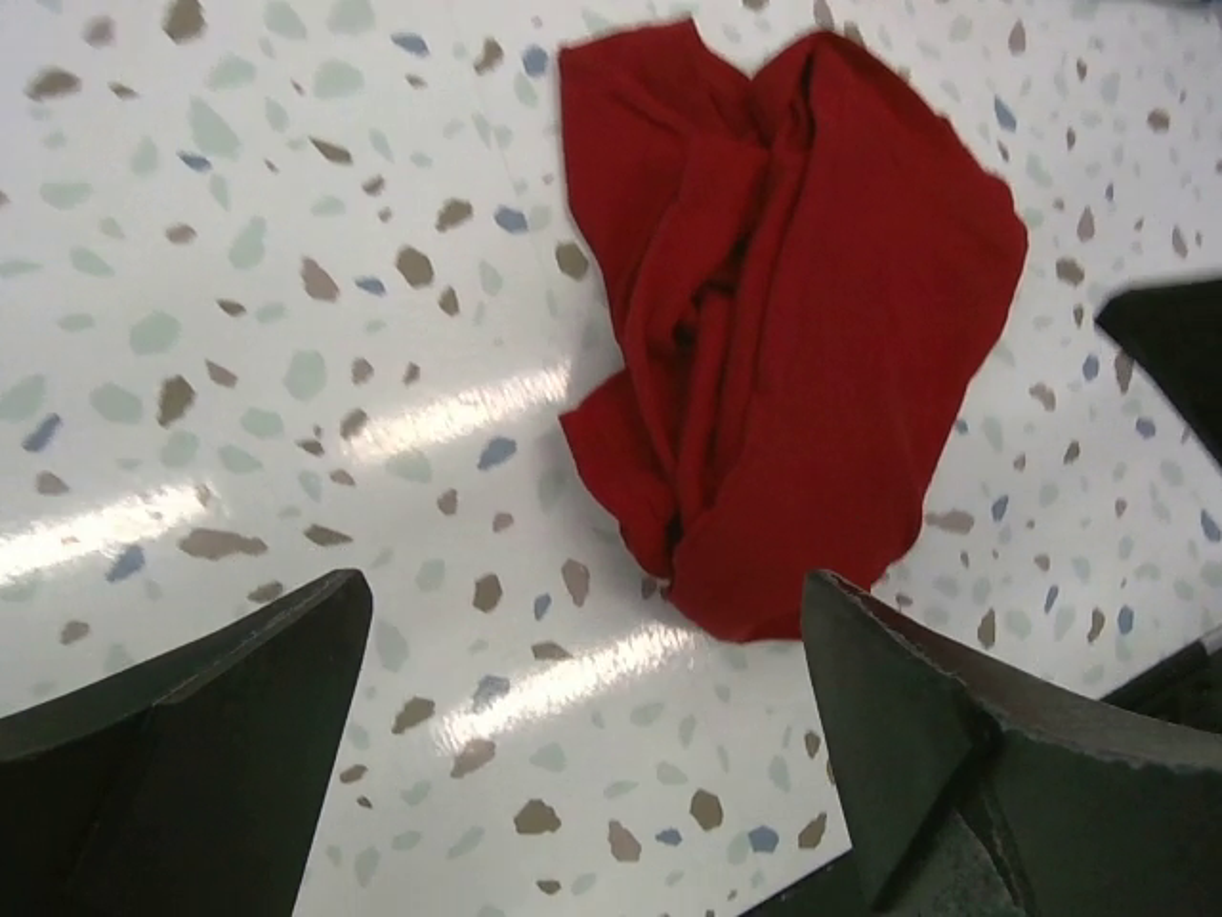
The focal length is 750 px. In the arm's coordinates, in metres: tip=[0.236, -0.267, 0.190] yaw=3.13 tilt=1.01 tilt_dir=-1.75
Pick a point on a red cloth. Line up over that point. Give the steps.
Red cloth: pixel (808, 253)
Spot straight below the gripper: (488, 579)
Offset right in the picture ~ 0.120 m
Offset up in the picture ~ 0.134 m
Picture right, in the arm's axes = (cos(yaw), sin(yaw)) = (cos(3.13), sin(3.13)) = (-1.000, 0.012)
Picture up, in the arm's axes = (-sin(yaw), cos(yaw)) = (-0.012, -1.000)
Move = offset right * picture right + offset up * picture up = 0.120 * (-1.000, 0.012) + 0.134 * (-0.012, -1.000) = (-0.122, -0.133) m
New position = tip + move = (0.236, -0.267) + (-0.122, -0.133) = (0.114, -0.400) m
Distance to move = sqrt((-0.122)**2 + (-0.133)**2) = 0.180 m
Lined up before the move (within 0.02 m)? 0.180 >= 0.02, so no
